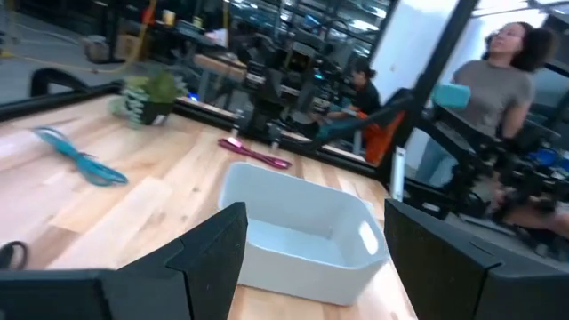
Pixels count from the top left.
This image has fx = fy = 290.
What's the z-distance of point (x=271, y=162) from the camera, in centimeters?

It's 63.5cm away.

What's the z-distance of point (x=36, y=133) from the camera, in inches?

That's 15.7in.

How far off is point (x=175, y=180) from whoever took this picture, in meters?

About 0.440m.

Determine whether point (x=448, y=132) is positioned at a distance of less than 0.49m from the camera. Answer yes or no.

No

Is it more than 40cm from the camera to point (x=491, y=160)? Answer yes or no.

Yes

